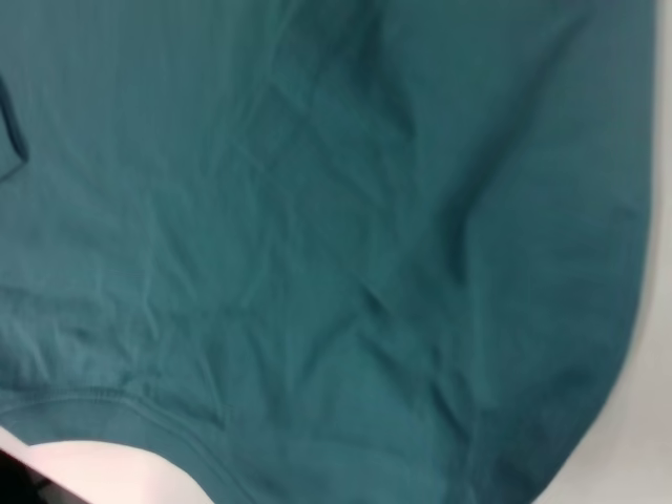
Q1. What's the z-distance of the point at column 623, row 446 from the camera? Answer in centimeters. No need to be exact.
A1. about 25 centimeters

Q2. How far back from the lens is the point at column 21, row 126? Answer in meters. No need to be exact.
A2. about 0.37 meters

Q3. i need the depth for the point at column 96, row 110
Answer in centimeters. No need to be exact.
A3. about 33 centimeters

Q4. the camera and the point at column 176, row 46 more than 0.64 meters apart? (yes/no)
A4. no

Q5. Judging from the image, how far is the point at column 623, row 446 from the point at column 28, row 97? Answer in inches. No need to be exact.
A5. about 14 inches

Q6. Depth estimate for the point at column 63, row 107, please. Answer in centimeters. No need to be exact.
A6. about 35 centimeters

